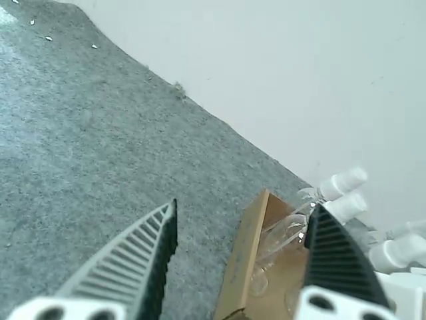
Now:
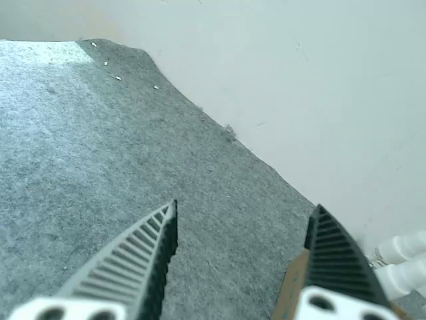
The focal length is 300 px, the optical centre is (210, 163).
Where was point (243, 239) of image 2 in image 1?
[198, 194]
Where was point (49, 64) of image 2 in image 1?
out of view
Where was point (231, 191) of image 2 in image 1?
[184, 149]
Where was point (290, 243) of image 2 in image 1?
[245, 193]
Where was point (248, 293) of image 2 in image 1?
[205, 244]
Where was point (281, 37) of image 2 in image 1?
out of view
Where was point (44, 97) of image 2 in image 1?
out of view
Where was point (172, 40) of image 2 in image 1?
out of view
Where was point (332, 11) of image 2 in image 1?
out of view
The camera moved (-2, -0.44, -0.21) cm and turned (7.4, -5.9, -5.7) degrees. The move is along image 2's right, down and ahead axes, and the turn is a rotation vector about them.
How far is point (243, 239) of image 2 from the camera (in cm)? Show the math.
In image 1: (198, 194)
Lens distortion: small
Corrected for the turn = (198, 194) rotated by (-7.4, 5.9, 5.7) degrees = (224, 234)
Parallax in x = 224 − 243 = -19 px
Pixels from centre = 224 − 210 = 14 px
Depth = (focal length × move right − pixels from centre × move ahead) ÷ parallax = (300 × (-2) − 14 × (-0.21)) ÷ (-19) = (-600 − (-2.94)) ÷ (-19) = -597.06 ÷ (-19) = 31.4 cm
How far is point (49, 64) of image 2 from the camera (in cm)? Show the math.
In image 1: out of view, so can't triangulate
Depth by eye ≈ 36.7 cm
